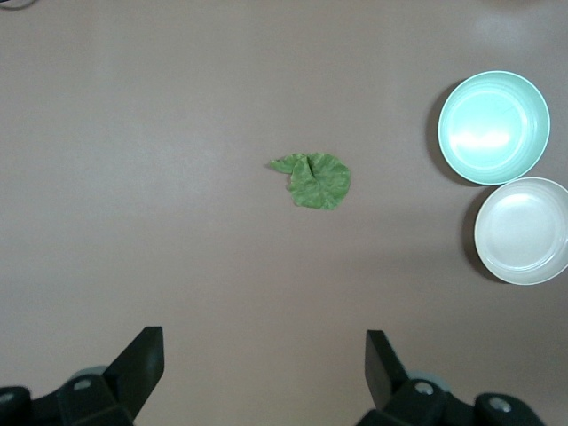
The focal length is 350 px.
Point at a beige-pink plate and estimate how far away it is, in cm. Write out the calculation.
Pixel: (524, 230)
Edge pixels: (520, 178), (520, 285)
Span in the image = 285 - 178 = 107 px
True span: about 19.6 cm
Depth = focal length * true span / span in the image = 350 * 19.6 / 107 = 64.1 cm
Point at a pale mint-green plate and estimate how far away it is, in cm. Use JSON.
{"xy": [494, 127], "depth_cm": 61.8}
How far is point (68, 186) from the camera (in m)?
0.636
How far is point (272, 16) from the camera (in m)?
0.610
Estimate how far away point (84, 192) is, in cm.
63.7
